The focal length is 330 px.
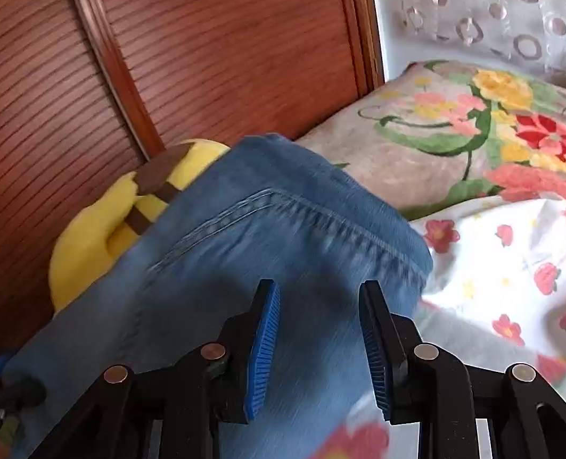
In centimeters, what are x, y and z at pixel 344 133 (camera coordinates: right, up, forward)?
(13.2, 20.9, 69.3)

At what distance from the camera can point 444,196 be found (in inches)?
20.47

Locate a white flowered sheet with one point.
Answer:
(561, 297)

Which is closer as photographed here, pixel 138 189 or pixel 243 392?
pixel 243 392

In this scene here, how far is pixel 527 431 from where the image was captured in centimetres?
4.9

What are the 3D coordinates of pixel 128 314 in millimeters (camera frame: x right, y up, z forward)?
(-67, -37, 128)

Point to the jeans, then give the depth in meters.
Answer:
(257, 270), 0.122 meters

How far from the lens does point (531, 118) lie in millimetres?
644

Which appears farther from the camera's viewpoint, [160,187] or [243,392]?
[160,187]

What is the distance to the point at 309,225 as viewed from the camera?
126mm

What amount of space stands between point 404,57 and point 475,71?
0.964 metres

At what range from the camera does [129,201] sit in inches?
14.66

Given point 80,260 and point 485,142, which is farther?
point 485,142

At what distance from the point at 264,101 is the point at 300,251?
670mm

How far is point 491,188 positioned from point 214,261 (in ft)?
1.914

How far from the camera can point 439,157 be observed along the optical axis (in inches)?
23.43

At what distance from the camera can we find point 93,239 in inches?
14.00

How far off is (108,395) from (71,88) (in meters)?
0.572

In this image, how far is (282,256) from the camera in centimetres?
12.2

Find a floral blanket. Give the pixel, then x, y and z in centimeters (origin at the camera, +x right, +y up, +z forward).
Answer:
[534,142], at (58.1, 19.5, 58.5)
